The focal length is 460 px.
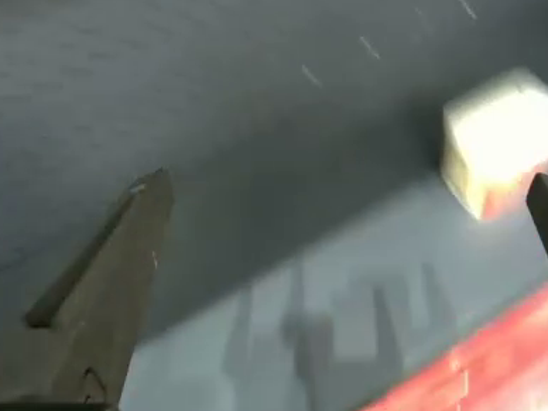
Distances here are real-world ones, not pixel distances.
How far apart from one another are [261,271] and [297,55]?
0.702ft

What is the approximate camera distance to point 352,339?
374 mm

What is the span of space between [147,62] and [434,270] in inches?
11.71

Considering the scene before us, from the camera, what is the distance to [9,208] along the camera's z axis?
443mm

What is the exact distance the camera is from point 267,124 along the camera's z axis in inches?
19.89

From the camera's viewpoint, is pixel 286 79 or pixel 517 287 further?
pixel 286 79

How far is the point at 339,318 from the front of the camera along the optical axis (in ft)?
1.26

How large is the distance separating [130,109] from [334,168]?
196 mm

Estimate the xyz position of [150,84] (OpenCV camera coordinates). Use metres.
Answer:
(-0.106, -0.105, 0.415)

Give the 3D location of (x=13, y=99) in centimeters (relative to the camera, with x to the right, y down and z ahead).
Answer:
(-19.8, -8.1, 37.5)

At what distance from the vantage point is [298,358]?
37.8 centimetres

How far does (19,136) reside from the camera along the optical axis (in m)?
0.40

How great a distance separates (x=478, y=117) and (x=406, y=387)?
215 millimetres

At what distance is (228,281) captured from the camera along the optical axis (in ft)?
1.40

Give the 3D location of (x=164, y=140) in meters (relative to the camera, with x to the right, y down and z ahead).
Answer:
(-0.105, -0.062, 0.464)

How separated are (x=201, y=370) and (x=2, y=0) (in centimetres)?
30.7

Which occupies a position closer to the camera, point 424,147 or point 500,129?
point 500,129

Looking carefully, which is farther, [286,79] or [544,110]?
[286,79]

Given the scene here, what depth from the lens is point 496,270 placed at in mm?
365

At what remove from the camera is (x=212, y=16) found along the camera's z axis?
1.297ft

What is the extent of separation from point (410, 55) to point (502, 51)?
0.324 ft
